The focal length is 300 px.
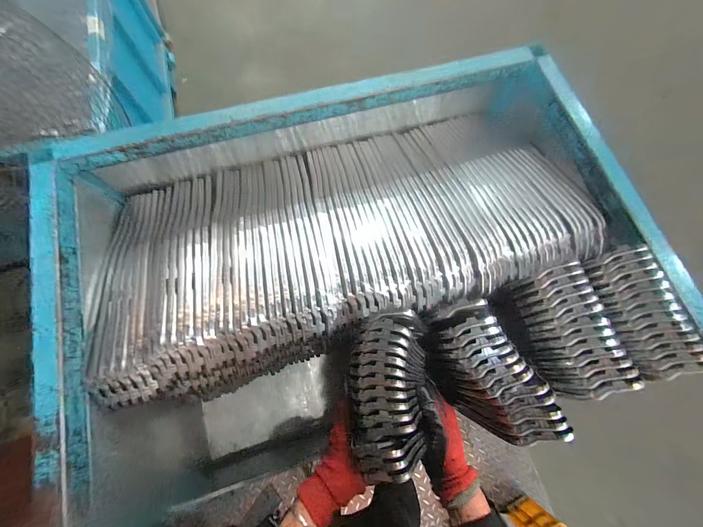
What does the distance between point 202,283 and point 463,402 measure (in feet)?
1.579

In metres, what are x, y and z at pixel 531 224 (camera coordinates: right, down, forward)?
(0.330, -0.072, 0.545)

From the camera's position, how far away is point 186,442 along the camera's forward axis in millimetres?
695

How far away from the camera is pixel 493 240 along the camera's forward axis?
1.741 ft

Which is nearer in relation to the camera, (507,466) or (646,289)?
(646,289)

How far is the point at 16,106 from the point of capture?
107.0cm

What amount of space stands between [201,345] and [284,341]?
0.125 m

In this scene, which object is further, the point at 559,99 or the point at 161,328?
the point at 559,99

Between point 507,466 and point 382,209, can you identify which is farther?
point 507,466

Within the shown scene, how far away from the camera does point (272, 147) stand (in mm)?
669

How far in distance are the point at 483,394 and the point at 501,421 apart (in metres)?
0.041

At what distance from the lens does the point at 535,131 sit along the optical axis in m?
0.635

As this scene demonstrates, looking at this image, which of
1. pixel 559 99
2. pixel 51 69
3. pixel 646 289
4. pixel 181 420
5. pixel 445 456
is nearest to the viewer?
pixel 445 456

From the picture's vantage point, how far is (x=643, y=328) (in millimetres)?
440

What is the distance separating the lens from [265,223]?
0.574 m

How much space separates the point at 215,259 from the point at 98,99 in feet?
3.302

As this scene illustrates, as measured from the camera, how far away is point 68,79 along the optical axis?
1045 millimetres

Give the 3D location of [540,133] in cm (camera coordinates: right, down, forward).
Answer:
(40.0, -27.6, 62.6)

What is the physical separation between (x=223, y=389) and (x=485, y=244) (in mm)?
650

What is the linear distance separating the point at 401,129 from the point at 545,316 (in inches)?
20.68

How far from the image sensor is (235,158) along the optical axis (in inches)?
26.42

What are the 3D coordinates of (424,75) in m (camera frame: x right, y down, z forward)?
(0.145, -0.373, 0.588)

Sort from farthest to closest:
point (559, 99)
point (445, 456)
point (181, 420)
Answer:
point (181, 420)
point (559, 99)
point (445, 456)
